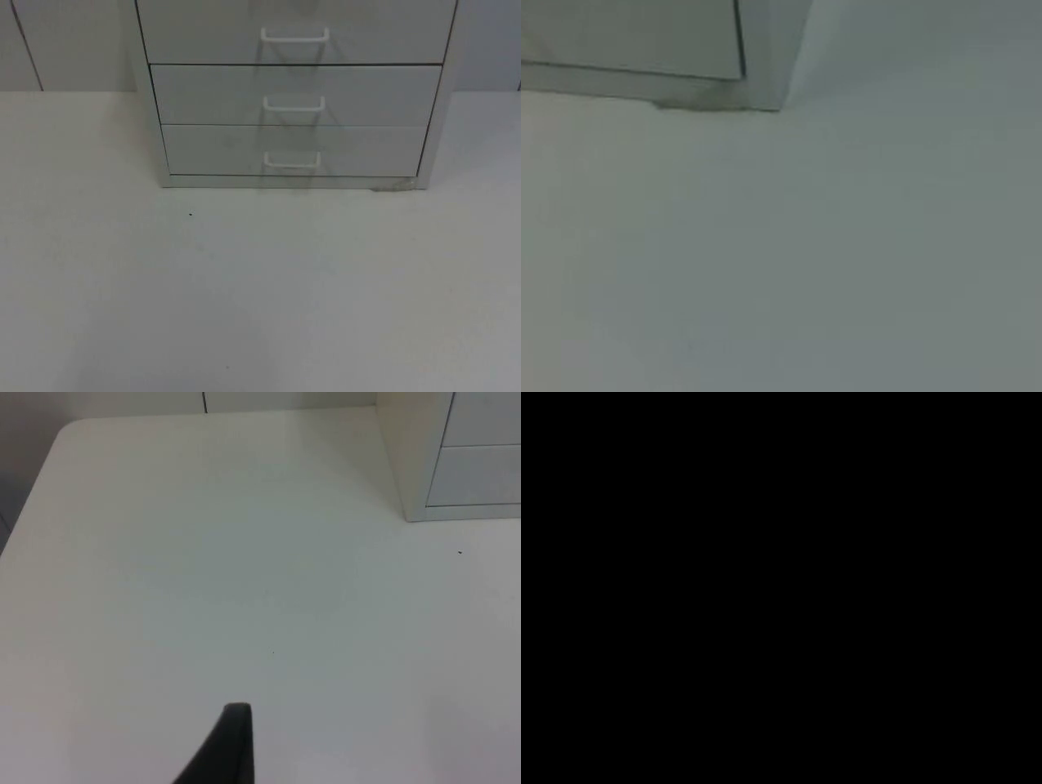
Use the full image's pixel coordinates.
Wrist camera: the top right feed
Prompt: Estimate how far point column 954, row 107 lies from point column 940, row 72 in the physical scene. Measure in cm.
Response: 3.0

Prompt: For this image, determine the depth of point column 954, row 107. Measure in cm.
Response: 58.0

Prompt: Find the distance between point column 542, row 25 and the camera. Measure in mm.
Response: 572

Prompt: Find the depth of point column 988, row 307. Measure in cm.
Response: 48.2

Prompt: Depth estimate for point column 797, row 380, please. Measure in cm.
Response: 46.0

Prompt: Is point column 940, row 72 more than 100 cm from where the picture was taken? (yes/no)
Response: no

